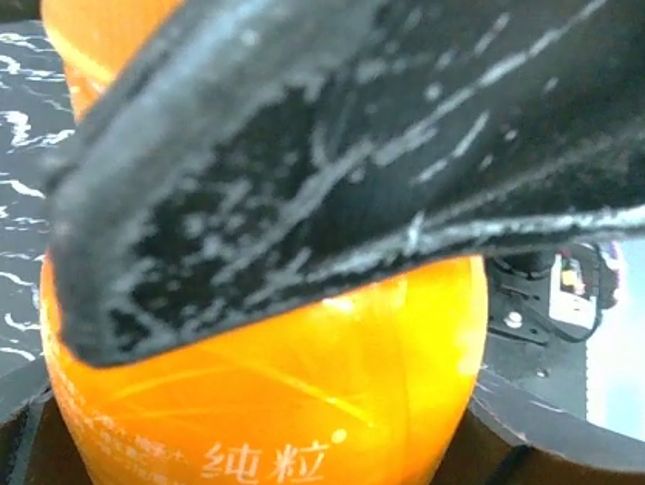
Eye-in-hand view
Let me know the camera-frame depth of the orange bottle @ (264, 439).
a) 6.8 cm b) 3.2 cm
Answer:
a
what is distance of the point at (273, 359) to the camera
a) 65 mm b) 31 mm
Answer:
a
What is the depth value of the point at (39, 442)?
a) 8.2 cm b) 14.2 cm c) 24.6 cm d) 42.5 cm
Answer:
a
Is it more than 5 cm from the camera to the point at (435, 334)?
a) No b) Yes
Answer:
b
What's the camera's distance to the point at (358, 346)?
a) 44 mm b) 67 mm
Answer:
b
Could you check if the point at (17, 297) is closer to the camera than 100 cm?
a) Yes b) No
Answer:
a
